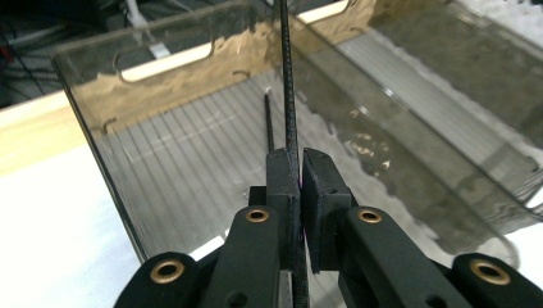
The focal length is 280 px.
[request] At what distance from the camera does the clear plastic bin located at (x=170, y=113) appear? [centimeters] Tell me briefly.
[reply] About 26.0 cm.
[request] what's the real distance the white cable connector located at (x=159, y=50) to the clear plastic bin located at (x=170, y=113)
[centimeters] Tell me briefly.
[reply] Roughly 5.6 cm in a straight line.
